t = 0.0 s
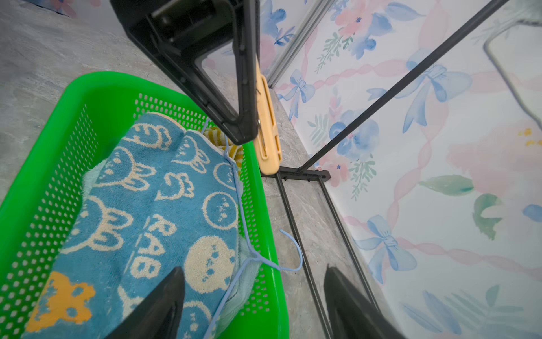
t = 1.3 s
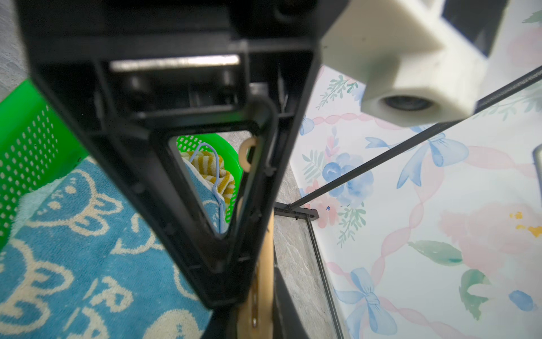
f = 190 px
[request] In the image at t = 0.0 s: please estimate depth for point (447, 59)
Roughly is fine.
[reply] about 44 centimetres
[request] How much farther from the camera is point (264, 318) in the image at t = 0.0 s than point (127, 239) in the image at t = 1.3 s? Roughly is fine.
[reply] 8 centimetres
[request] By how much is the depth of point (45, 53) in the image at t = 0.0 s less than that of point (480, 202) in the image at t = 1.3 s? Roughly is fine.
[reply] 6 centimetres
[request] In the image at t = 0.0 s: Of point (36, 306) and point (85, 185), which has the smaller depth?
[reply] point (36, 306)
